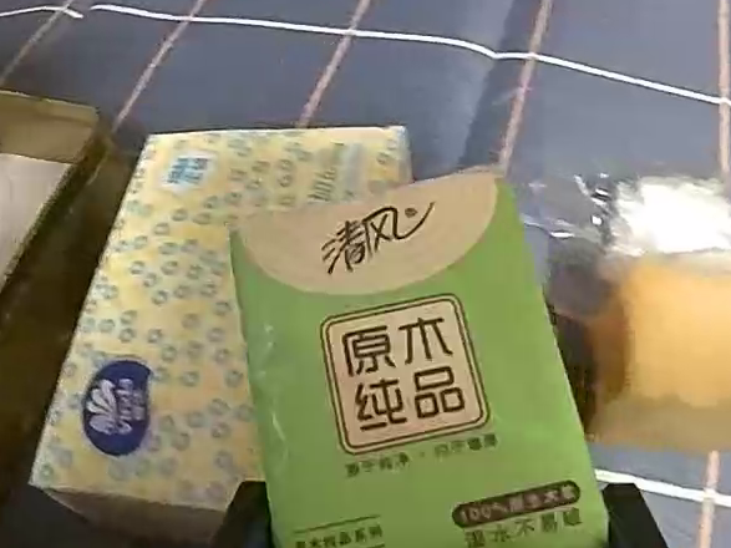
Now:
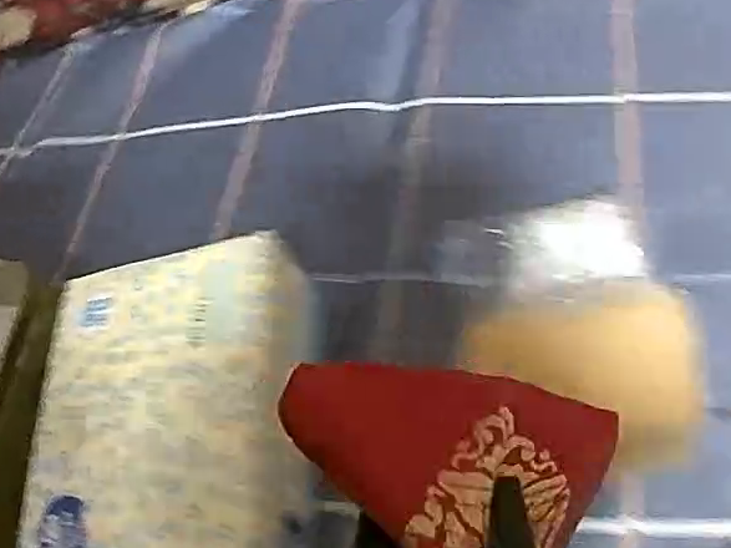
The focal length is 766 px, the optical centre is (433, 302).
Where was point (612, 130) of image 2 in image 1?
[710, 126]
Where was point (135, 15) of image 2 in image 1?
out of view
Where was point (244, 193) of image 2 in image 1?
[322, 100]
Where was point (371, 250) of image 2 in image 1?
hidden
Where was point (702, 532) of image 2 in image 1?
out of view
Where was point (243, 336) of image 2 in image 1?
hidden
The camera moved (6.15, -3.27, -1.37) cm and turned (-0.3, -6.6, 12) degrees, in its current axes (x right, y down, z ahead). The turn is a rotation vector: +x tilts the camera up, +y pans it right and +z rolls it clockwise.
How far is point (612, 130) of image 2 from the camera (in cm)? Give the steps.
In image 1: (710, 126)
Lens distortion: too large to triangulate
Estimated depth ≈ 31.0 cm
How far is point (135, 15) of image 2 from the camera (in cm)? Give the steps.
In image 1: out of view, so can't triangulate
Estimated depth ≈ 43.3 cm
